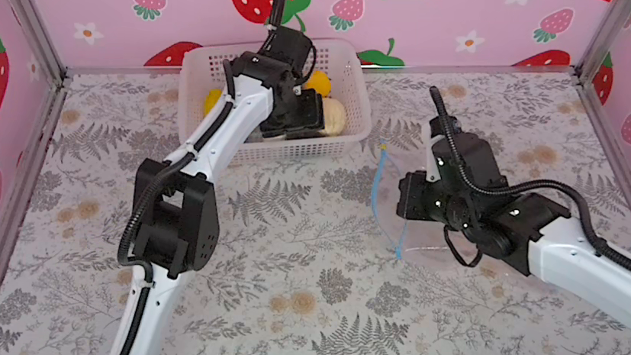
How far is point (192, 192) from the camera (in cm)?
62.5
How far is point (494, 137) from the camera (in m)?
1.12
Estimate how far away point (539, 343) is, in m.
0.86
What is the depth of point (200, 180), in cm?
63.2
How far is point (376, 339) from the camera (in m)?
0.87
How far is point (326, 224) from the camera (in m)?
1.00
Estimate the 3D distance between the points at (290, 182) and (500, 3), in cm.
57.6
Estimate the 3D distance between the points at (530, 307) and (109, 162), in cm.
79.6
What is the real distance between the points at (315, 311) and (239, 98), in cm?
39.1
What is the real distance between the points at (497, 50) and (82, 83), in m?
0.92
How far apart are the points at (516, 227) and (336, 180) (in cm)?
49.1
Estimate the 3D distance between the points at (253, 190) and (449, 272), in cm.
37.5
